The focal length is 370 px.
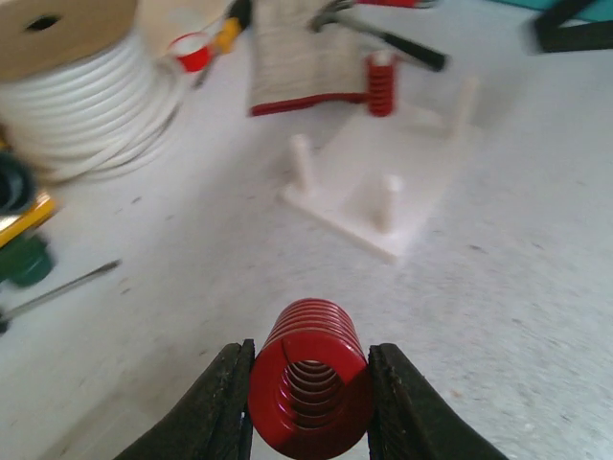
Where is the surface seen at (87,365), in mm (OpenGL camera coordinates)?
(-173, -100, -284)

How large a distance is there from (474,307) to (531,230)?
0.277 feet

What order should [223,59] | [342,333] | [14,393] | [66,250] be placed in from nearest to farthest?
[342,333] < [14,393] < [66,250] < [223,59]

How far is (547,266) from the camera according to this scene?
27.8 cm

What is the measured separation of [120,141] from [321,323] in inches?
14.05

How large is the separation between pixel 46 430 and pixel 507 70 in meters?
0.532

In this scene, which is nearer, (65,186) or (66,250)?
(66,250)

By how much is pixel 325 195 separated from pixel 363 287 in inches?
3.52

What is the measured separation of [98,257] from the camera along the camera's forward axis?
33.8 centimetres

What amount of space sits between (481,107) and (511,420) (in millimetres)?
290

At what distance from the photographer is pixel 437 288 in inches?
11.06

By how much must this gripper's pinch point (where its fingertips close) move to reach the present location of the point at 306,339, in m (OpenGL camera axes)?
(-0.002, 0.009, 0.009)

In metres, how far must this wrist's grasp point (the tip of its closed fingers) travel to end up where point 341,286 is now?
0.198

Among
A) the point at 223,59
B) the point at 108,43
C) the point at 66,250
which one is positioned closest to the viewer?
the point at 108,43

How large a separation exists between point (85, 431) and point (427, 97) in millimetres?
425

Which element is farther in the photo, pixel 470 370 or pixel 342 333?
pixel 470 370

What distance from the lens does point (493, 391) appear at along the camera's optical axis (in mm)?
238

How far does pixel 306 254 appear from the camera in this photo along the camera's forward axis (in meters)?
0.312

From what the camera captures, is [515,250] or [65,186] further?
[65,186]

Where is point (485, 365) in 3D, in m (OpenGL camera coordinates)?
(0.115, -0.087, -0.247)

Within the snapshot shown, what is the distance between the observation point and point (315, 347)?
86mm

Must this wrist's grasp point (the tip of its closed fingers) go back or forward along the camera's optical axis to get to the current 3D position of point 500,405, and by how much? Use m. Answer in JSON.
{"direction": "forward", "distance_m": 0.138}

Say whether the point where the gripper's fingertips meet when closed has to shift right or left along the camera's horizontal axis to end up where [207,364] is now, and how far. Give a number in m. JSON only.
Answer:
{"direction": "left", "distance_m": 0.078}

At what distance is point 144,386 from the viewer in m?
0.269

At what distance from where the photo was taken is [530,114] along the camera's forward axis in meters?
0.365

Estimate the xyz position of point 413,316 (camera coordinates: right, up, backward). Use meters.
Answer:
(0.073, -0.060, -0.272)

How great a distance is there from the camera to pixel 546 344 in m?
0.249
